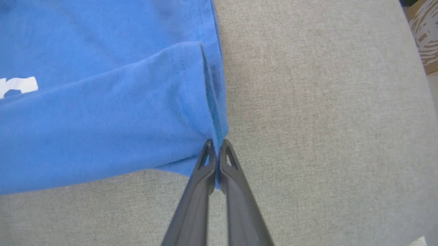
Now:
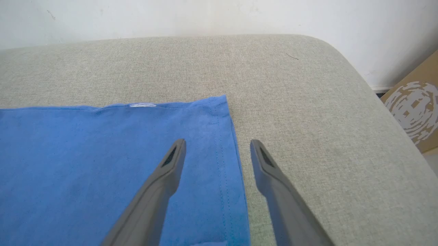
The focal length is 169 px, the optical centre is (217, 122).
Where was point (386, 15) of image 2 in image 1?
out of view
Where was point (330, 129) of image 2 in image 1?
[318, 11]
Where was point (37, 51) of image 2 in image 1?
out of view
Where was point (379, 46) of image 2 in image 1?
out of view
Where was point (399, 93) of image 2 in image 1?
out of view
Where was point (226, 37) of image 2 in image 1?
out of view
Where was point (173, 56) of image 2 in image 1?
out of view
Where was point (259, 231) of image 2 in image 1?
[234, 91]
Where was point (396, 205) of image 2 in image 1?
[363, 81]
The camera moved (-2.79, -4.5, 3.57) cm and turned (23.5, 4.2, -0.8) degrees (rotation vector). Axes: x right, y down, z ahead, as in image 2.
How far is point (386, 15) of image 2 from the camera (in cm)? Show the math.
Same point in image 1: out of view, so can't triangulate
Depth ≈ 40.7 cm
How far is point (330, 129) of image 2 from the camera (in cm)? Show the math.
Same point in image 1: (318, 11)
Lens distortion: small
With the camera's turn undone = (318, 11) rotated by (-23.5, -4.2, 0.8) degrees = (289, 96)
Disparity in x = 289 - 330 = -41 px
Pixels from centre = 289 - 217 = 72 px
Depth = (focal length · move right - pixels from centre · move ahead) / disparity = (169 · (-2.79) - 72 · 3.57) / (-41) = (-471.51 - 257.04) / (-41) = -728.55 / (-41) = 17.8 cm
